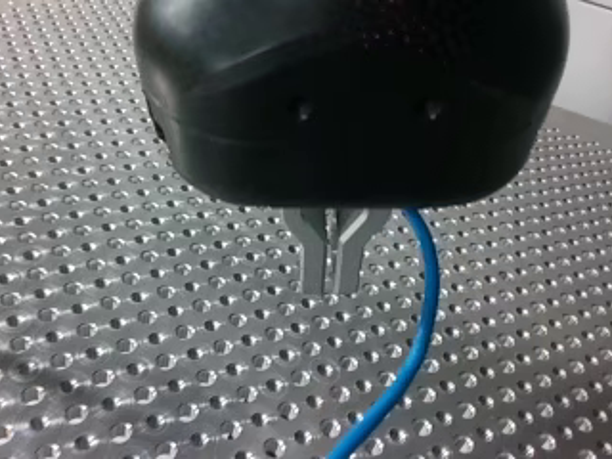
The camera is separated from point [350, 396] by 0.275 meters.
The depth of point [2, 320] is 0.261 meters.
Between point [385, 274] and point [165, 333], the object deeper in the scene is point [385, 274].
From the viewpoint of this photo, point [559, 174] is 0.507 meters away.
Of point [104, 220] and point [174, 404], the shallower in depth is point [174, 404].
